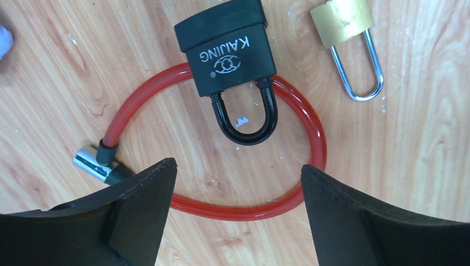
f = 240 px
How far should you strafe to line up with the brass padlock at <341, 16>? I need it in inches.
2.3 in right.
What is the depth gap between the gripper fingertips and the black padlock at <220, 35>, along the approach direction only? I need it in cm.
5.4 cm.
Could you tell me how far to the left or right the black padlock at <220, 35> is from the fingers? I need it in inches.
0.4 in left.
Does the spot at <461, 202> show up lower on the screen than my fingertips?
Yes.
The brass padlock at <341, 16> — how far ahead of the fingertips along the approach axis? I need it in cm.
6.0 cm.
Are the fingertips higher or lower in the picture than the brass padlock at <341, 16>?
Lower.
